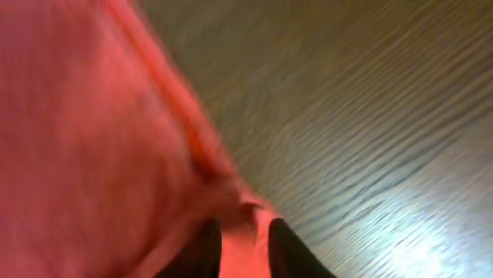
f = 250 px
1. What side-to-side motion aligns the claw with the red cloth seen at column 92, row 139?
The lateral move that lines the hand up with the red cloth seen at column 92, row 139 is 0.082 metres to the left.
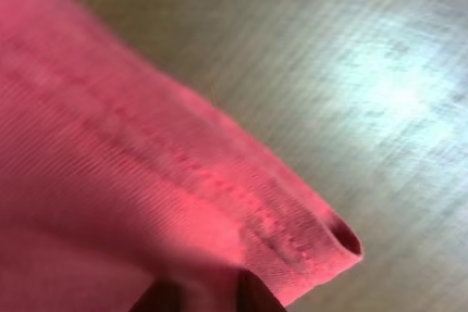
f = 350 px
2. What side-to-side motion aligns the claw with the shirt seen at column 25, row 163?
The lateral move that lines the hand up with the shirt seen at column 25, row 163 is 0.039 metres to the left.
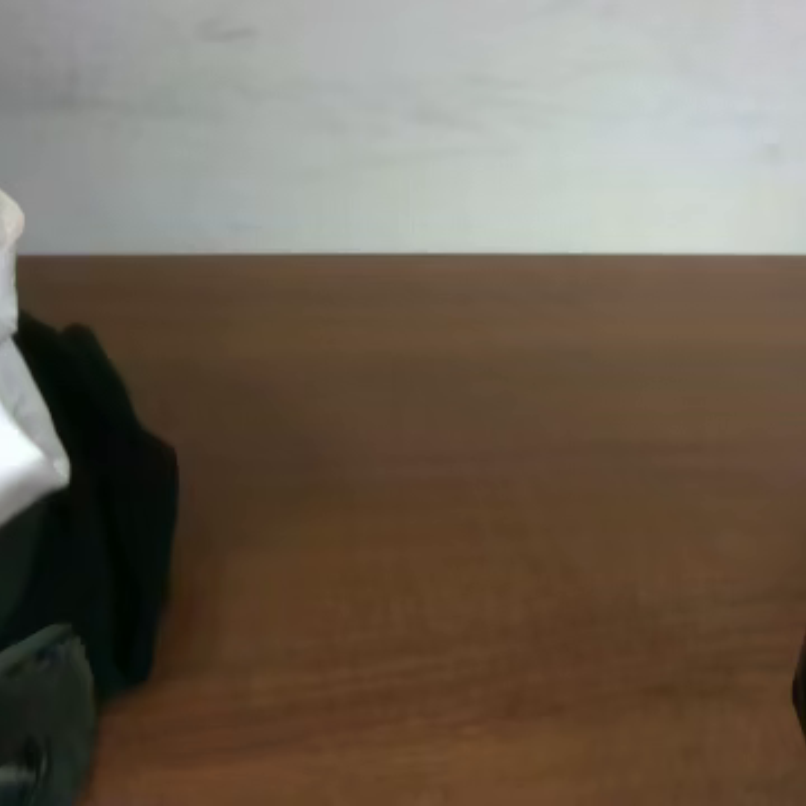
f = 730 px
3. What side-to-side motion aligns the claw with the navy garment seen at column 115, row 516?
The lateral move that lines the hand up with the navy garment seen at column 115, row 516 is 0.148 metres to the left.
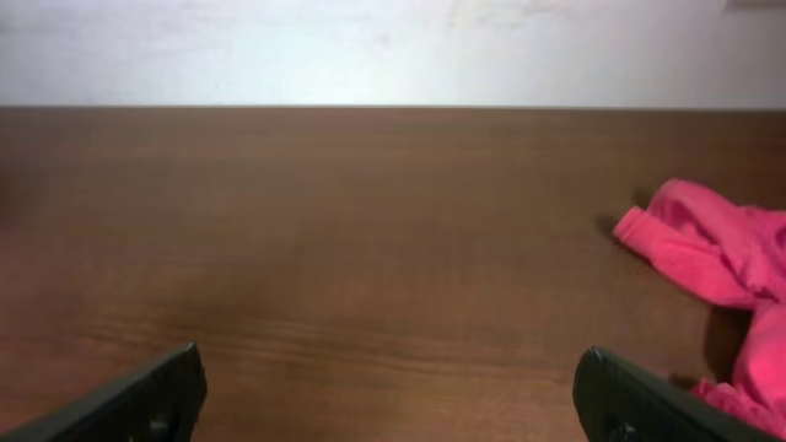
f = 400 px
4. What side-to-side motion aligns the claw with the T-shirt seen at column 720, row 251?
The lateral move that lines the hand up with the T-shirt seen at column 720, row 251 is 0.284 metres to the right.
